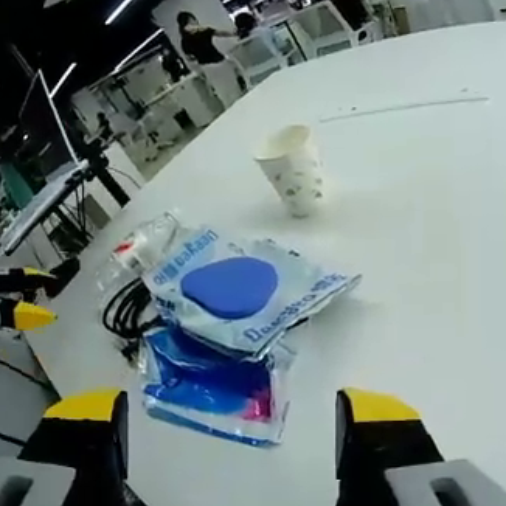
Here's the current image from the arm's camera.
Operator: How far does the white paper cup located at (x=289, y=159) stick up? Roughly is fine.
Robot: 8 cm
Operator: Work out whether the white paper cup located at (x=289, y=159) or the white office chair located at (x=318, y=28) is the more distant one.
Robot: the white office chair
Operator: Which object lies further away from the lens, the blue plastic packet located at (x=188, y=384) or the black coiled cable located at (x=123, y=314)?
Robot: the black coiled cable
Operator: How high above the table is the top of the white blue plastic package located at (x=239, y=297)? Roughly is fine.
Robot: 5 cm
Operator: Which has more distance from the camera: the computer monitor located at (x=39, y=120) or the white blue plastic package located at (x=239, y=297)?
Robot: the computer monitor
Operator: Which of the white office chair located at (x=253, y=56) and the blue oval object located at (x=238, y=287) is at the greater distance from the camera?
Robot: the white office chair
